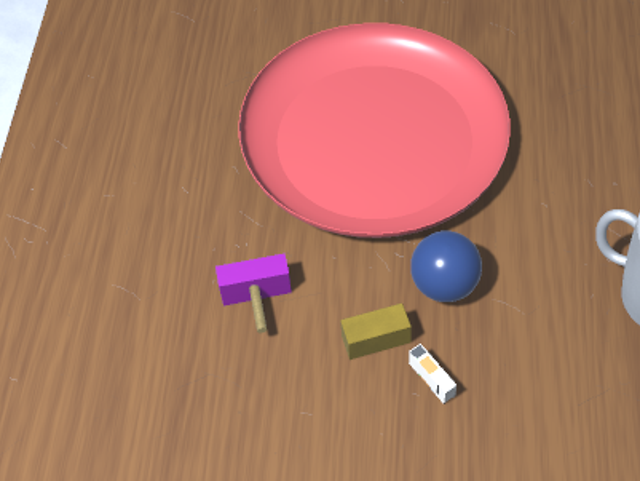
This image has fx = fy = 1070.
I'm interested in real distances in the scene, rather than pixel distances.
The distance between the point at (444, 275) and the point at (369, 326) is 0.082 m.
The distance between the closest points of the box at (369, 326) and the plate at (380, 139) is 0.077 m.
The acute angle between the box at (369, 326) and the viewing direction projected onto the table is 79 deg.
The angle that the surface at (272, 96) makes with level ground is 27 deg.
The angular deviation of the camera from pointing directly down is 34 deg.
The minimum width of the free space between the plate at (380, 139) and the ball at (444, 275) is 0.017 m.
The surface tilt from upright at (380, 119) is 90 deg.
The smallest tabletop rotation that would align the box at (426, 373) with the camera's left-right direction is 55 deg.
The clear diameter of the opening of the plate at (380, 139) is 0.275 m.
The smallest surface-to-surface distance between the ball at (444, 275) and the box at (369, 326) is 0.023 m.
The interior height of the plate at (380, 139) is 0.028 m.
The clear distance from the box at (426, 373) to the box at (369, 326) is 0.016 m.
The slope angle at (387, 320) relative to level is 0 deg.
